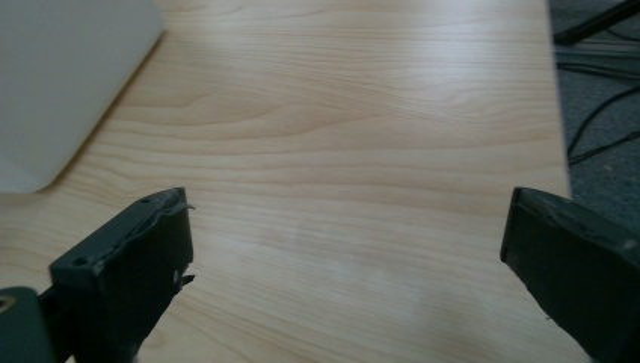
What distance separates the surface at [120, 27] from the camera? 20 cm
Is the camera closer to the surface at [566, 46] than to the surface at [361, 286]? no
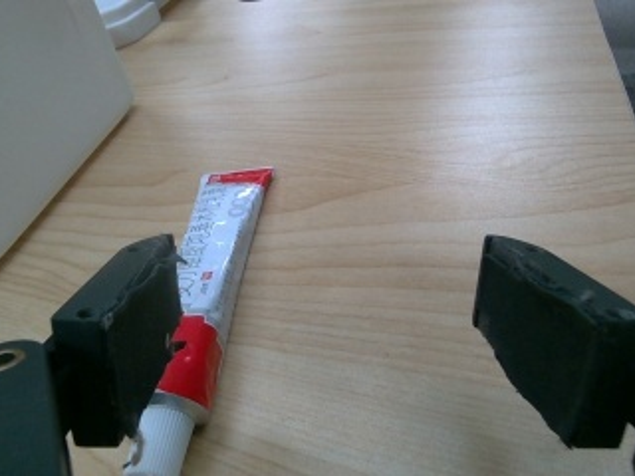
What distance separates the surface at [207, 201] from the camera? 18 cm
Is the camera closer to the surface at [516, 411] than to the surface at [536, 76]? yes
